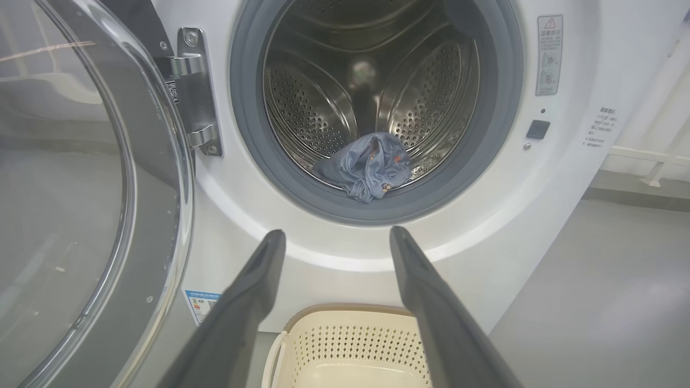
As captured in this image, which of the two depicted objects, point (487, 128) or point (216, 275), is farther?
point (216, 275)

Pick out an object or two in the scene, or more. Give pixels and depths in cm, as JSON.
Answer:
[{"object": "grey gasket", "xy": [372, 213], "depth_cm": 38.6}]

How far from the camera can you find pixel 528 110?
305 millimetres

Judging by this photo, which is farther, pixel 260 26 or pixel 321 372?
pixel 321 372

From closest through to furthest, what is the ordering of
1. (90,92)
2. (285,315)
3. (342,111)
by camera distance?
1. (90,92)
2. (285,315)
3. (342,111)

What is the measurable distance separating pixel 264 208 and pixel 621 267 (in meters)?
1.147

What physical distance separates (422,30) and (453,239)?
43.7cm

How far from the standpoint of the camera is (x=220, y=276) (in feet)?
1.409

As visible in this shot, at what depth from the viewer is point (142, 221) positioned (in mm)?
220

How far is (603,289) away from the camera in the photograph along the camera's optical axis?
0.747m

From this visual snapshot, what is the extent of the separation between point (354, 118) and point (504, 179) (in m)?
0.393

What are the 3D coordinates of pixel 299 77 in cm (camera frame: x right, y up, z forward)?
(-11.0, 29.9, 60.4)

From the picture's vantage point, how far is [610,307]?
68.8 cm

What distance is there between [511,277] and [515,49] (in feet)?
1.102

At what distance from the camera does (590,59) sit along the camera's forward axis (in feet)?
0.861

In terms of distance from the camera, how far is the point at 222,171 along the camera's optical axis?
1.141ft

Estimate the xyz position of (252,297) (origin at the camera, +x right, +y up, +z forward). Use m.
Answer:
(-0.028, -0.026, 0.076)

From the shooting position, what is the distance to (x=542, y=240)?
1.261ft
